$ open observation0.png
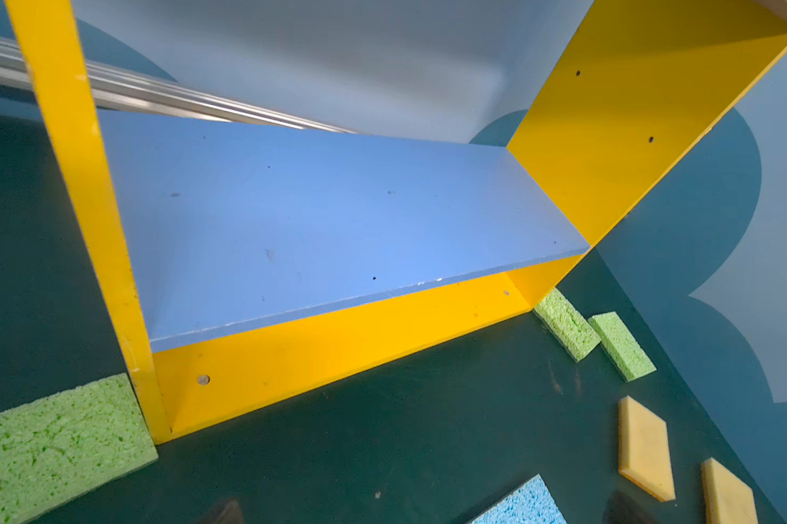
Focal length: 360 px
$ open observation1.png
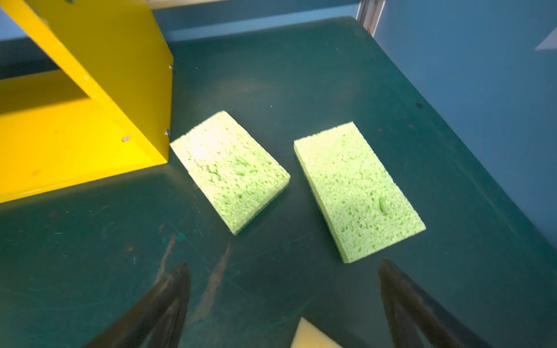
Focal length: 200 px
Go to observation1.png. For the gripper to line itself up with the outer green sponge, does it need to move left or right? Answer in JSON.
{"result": "right"}
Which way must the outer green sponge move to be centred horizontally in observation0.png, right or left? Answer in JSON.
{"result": "right"}
